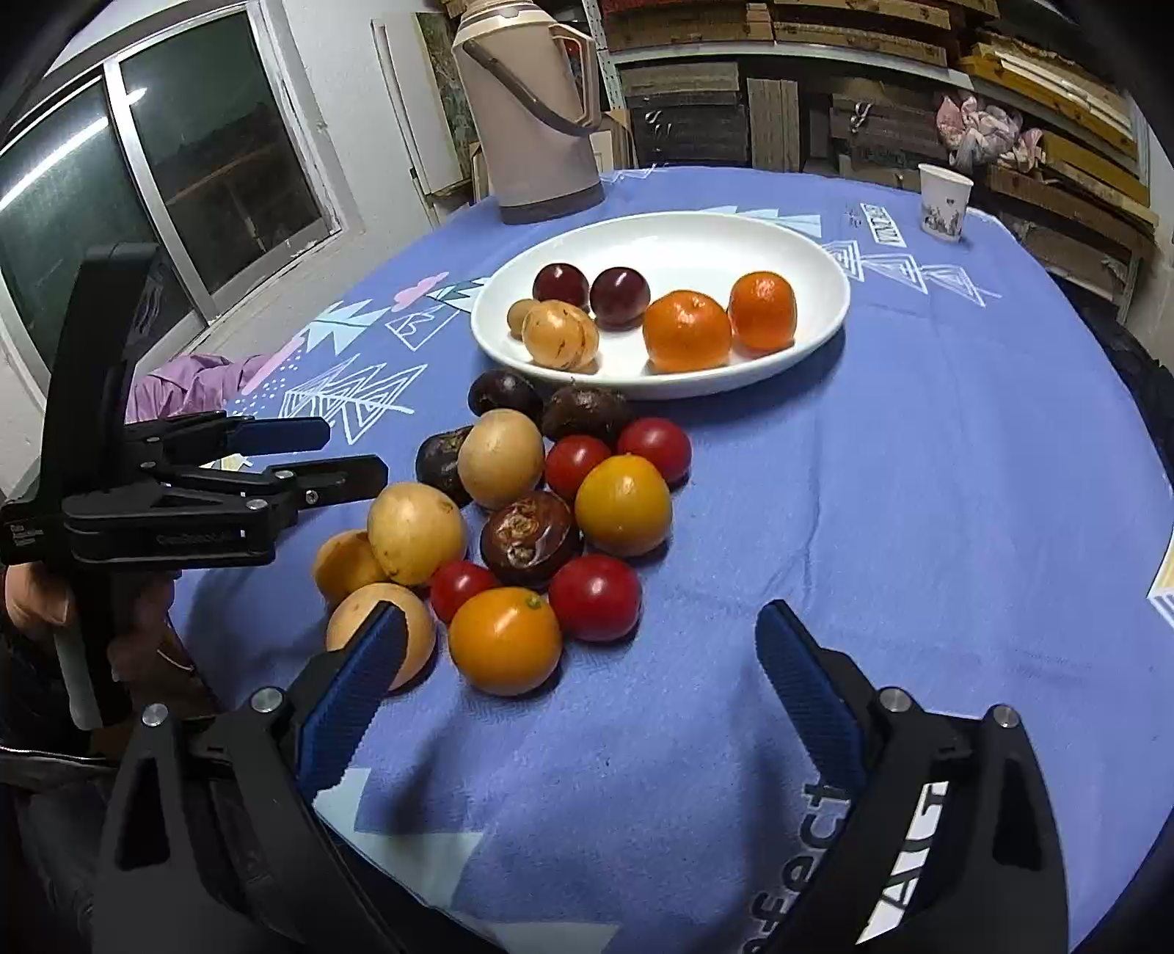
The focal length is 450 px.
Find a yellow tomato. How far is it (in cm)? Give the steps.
Position in the image: (621, 501)
Endpoints: (597, 465), (651, 549)
Size in the image = √((651 - 597)² + (549 - 465)²) = 100 px
Actual size ≈ 3.7 cm
Depth = focal length × actual size / size in the image = 450 × 3.7 / 100 = 16.6 cm
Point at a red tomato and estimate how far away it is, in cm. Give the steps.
Position in the image: (593, 594)
Endpoints: (548, 597), (640, 597)
Size in the image = 640 - 548 = 92 px
Actual size ≈ 3.1 cm
Depth = focal length × actual size / size in the image = 450 × 3.1 / 92 = 15.2 cm
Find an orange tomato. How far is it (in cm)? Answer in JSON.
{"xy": [687, 326], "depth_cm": 20.9}
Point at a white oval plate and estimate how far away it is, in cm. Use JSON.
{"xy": [679, 249], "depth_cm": 34.7}
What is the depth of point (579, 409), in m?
0.197
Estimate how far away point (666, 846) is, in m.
0.103
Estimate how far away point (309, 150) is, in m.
0.982
